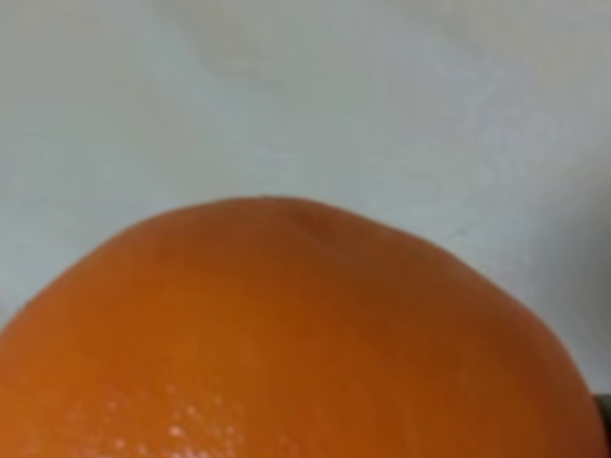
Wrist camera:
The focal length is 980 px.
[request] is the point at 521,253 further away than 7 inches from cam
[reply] Yes.
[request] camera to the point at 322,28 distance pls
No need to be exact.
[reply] About 10 inches.
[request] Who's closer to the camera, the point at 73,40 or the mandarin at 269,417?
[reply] The mandarin at 269,417.
